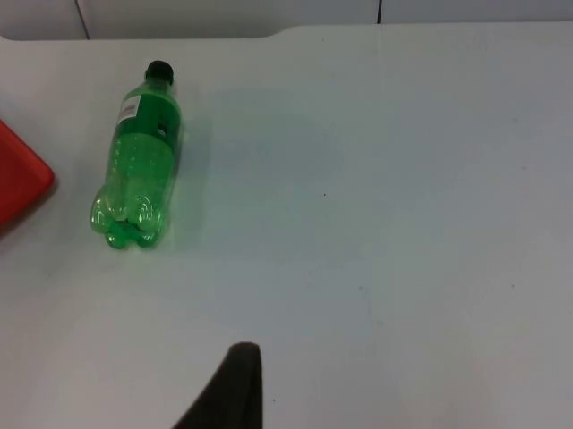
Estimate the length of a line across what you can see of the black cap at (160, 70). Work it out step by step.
Actual span ≈ 2.8 cm
Opposite edges: (147, 67), (173, 74)
Span in pixels = √((173 − 147)² + (74 − 67)²) = 27 px
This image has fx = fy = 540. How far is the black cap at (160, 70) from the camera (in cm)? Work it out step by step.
Depth = focal length × actual span ÷ span in pixels = 540 × 2.8 ÷ 27 = 56.0 cm
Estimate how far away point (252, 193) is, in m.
0.53
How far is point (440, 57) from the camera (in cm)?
66.7
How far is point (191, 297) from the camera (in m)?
0.46
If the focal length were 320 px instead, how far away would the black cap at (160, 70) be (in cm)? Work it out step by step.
Depth = focal length × actual span ÷ span in pixels = 320 × 2.8 ÷ 27 = 33.2 cm
